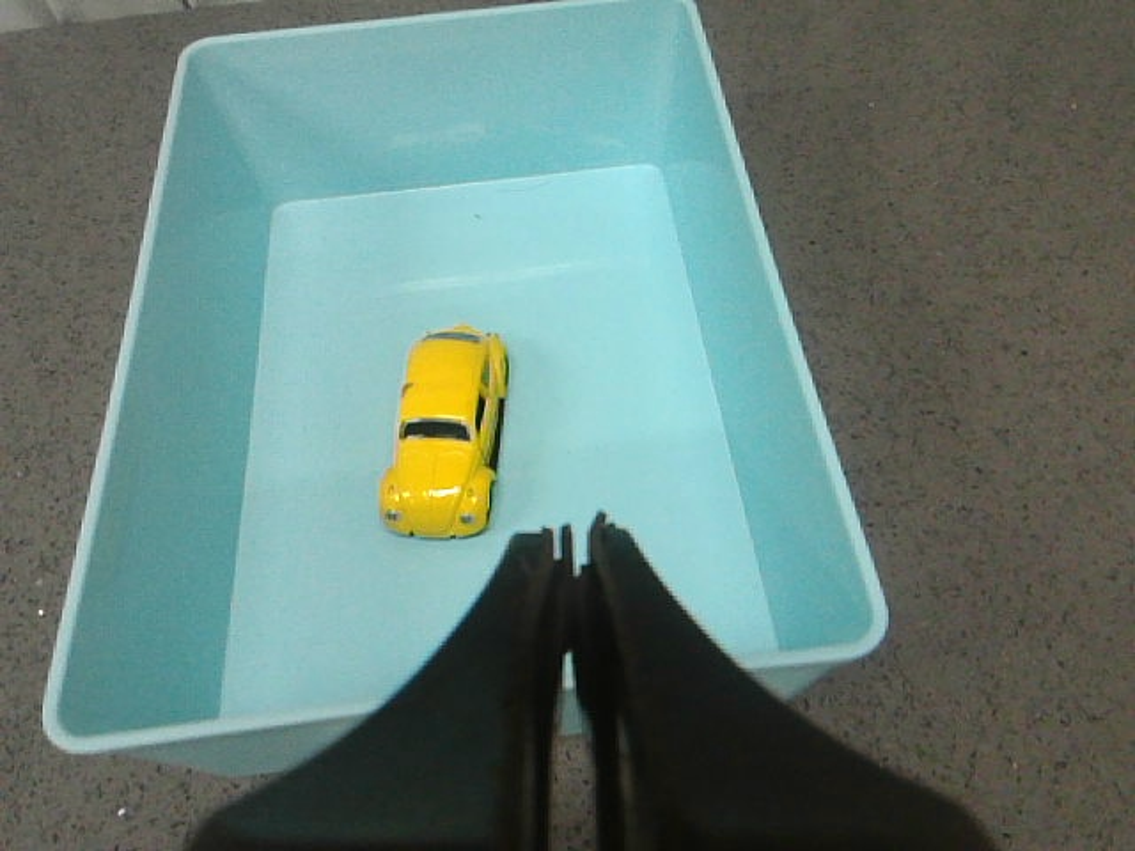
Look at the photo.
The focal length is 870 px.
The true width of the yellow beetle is 1.8 inches.
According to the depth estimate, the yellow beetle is 14.1 inches from the camera.
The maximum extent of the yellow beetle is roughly 3.7 inches.
